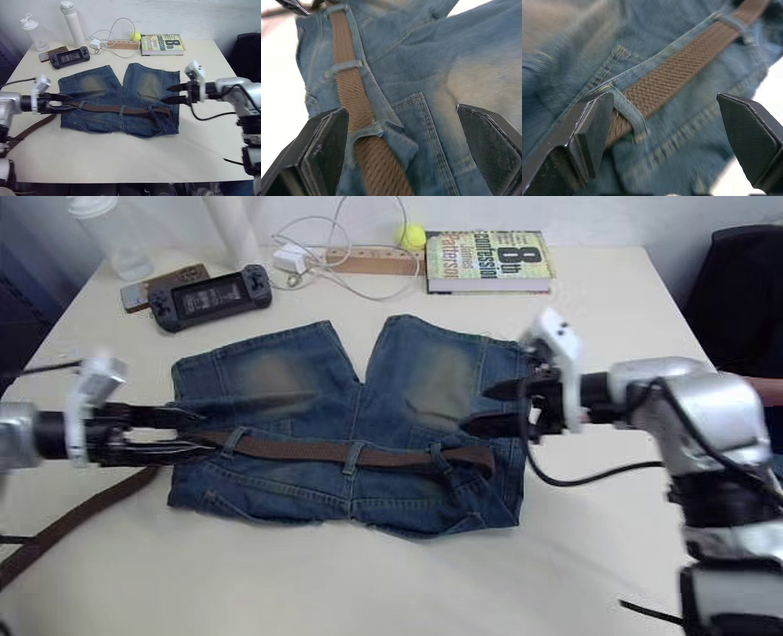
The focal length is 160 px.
* **the belt at (x=349, y=102) camera distance:** 17.3cm.
* **pixel (x=424, y=171) camera distance:** 13.6cm.
* **pixel (x=275, y=65) camera distance:** 31.9cm.
* **pixel (x=287, y=78) camera distance:** 28.8cm.
